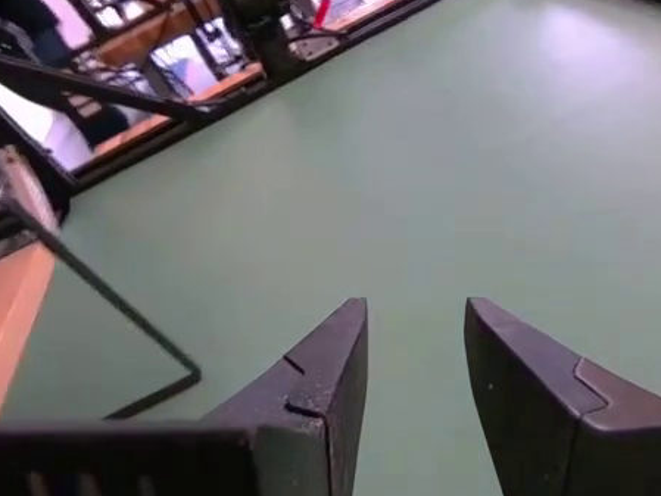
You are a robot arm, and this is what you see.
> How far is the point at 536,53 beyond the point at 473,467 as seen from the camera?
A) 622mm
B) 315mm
B) 315mm
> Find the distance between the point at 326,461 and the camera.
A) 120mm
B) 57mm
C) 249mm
B) 57mm
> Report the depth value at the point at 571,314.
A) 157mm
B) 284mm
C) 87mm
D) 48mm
B) 284mm
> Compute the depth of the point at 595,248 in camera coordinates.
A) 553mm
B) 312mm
B) 312mm
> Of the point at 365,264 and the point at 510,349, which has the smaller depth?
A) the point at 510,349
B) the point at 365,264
A) the point at 510,349
